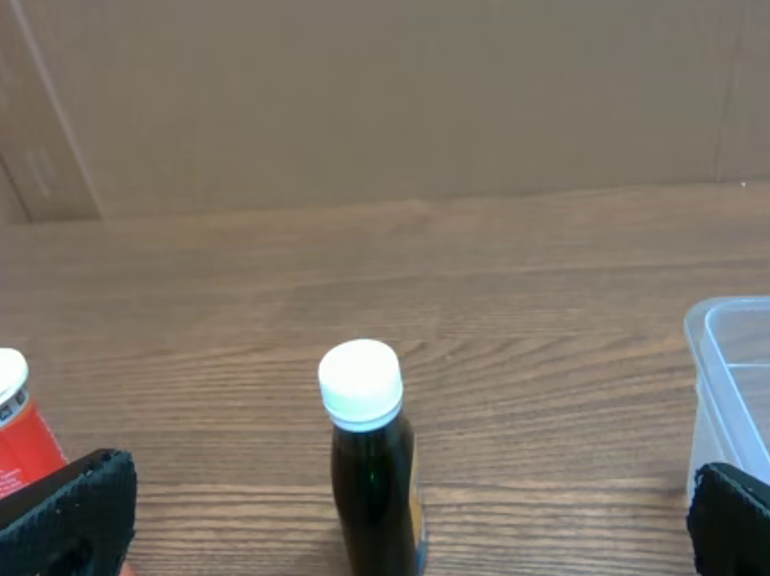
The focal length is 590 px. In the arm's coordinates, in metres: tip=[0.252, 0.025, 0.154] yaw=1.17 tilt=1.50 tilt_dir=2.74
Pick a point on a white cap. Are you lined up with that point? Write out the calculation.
White cap: pixel (359, 372)
Spot straight below the gripper: below the image
Gap right in the image ≈ -0.023 m
Gap up in the image ≈ 0.098 m
Image right, in the arm's axes = (cos(yaw), sin(yaw)) = (cos(1.17), sin(1.17)) = (0.390, 0.921)
Image up, in the arm's axes = (-sin(yaw), cos(yaw)) = (-0.921, 0.390)
Move = gap right * image right + gap up * image up = -0.023 * (0.390, 0.921) + 0.098 * (-0.921, 0.390) = (-0.099, 0.017) m
Target = tip + move = (0.252, 0.025) + (-0.099, 0.017) = (0.153, 0.042) m
Distance to move = sqrt((-0.099)^2 + 0.017^2) = 0.100 m
Lined up (within 0.02 m)? 0.100 >= 0.02, so no
